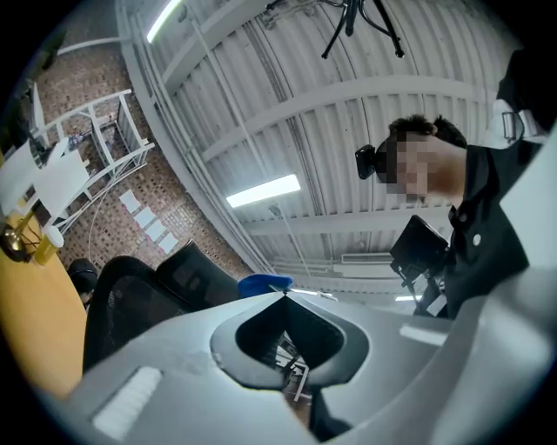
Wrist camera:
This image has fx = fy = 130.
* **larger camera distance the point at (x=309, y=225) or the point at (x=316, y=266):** the point at (x=316, y=266)
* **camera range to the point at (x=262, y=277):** 0.31 m
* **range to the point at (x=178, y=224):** 1.87 m
